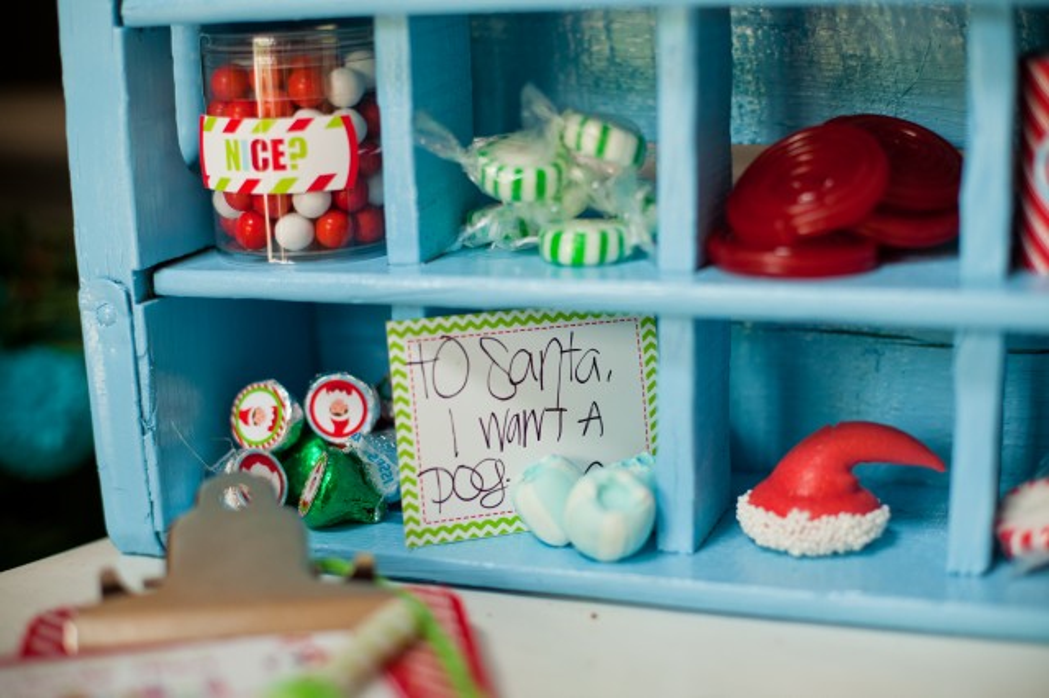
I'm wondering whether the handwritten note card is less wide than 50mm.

no

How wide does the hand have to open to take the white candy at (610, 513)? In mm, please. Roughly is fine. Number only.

30

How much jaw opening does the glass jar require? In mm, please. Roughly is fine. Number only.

61

